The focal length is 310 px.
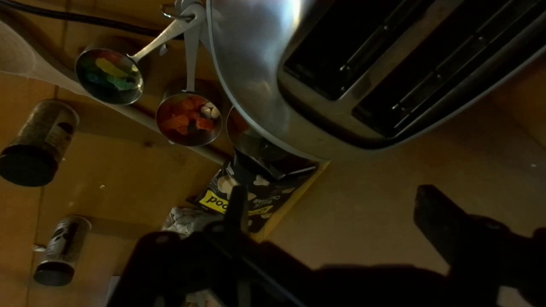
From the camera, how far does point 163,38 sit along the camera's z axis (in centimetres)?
27.6

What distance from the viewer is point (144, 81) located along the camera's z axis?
1.110ft

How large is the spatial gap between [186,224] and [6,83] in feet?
0.884

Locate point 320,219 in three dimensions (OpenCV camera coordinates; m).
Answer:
(0.060, 0.083, 0.404)

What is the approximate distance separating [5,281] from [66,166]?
35.6cm

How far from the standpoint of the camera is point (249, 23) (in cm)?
15.8

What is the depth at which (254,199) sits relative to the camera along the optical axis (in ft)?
1.375

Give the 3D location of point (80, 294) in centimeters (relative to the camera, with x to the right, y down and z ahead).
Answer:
(-40.1, 28.8, 64.7)

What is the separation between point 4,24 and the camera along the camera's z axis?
10.92 inches

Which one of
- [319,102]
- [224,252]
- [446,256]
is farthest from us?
[319,102]

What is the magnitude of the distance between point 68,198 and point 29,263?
8.18 inches

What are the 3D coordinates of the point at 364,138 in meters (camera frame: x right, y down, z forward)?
(0.057, -0.011, 0.200)

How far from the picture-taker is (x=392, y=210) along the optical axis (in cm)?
29.9

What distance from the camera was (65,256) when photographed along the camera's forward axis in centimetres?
42.5

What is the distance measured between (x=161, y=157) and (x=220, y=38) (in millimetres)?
281

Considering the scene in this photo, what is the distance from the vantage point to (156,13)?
0.294 metres

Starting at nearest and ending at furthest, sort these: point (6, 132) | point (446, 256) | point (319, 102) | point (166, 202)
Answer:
point (446, 256), point (319, 102), point (6, 132), point (166, 202)

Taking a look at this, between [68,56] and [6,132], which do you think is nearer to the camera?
[68,56]

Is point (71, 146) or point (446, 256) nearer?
point (446, 256)

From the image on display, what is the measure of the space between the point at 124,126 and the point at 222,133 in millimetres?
116

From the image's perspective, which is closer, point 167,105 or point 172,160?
point 167,105

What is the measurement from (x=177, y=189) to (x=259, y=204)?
0.413ft

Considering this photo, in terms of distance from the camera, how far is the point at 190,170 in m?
0.438
